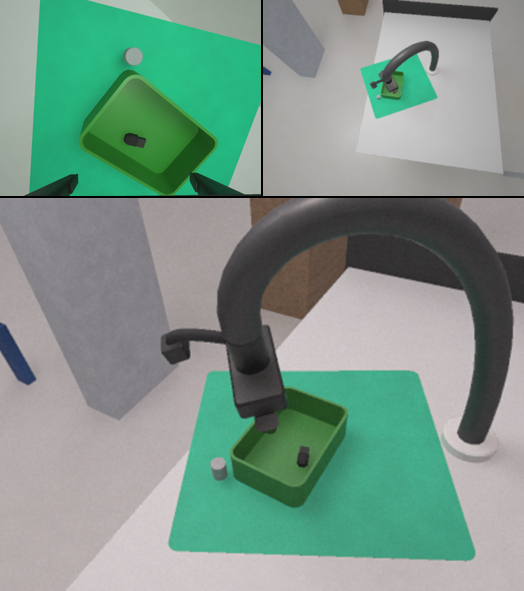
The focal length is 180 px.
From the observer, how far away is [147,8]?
0.28 m

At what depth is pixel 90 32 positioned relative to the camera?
0.901 feet

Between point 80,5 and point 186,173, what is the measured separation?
315mm

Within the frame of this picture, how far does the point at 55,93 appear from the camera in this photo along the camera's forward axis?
291 millimetres

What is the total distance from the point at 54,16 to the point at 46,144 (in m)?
0.20

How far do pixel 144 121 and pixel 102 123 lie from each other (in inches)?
2.87

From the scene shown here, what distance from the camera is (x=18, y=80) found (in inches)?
10.95

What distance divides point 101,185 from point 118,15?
305mm

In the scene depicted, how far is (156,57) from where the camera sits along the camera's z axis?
0.30 m

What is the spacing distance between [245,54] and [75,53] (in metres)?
0.29

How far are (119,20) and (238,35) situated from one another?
3.897 feet

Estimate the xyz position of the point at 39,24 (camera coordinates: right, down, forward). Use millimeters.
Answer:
(-128, -104, 263)

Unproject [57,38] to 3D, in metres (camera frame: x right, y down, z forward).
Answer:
(-0.107, -0.087, 0.270)

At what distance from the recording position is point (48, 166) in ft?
1.05

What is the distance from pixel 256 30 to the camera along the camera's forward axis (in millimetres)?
1175

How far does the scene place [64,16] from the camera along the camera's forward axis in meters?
0.27

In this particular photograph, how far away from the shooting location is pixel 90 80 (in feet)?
0.96

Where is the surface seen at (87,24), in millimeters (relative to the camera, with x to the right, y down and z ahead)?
(-64, -108, 271)
